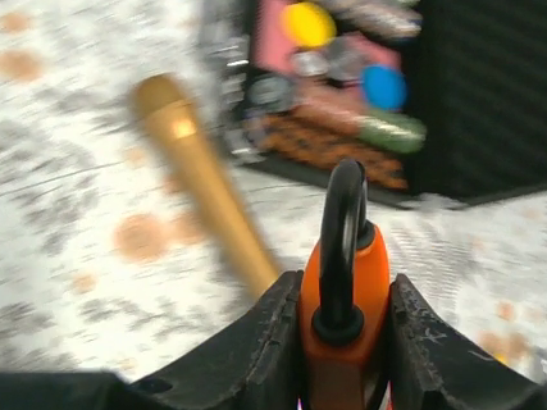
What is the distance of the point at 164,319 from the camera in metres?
0.426

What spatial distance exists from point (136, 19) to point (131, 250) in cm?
21.3

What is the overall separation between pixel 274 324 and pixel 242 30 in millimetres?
453

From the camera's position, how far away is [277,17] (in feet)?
1.810

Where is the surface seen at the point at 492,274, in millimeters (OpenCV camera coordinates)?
(245, 78, 587)

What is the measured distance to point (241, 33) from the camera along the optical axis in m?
0.515

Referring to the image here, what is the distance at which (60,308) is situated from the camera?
0.400 m

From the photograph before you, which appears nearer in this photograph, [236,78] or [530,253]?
[236,78]

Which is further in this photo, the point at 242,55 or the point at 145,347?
the point at 242,55

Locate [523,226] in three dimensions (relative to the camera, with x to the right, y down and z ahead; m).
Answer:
(0.305, 0.026, 0.637)

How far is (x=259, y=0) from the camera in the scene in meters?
0.534

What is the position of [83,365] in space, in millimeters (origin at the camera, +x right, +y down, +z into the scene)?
(-127, 110, 393)

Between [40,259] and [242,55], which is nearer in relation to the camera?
[40,259]

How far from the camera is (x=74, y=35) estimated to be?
1.575ft

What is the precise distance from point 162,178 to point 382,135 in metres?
0.213

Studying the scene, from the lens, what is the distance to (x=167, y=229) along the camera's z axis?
0.452 meters

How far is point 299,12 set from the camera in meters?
0.562

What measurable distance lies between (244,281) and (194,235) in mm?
56

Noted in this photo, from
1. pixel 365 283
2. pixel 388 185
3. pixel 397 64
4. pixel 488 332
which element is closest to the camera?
pixel 365 283

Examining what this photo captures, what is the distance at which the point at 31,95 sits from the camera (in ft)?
1.466

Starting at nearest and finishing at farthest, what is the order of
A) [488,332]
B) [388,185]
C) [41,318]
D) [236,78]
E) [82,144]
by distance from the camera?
1. [41,318]
2. [82,144]
3. [236,78]
4. [388,185]
5. [488,332]

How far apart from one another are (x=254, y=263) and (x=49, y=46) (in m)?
0.238

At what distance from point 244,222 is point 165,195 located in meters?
0.068
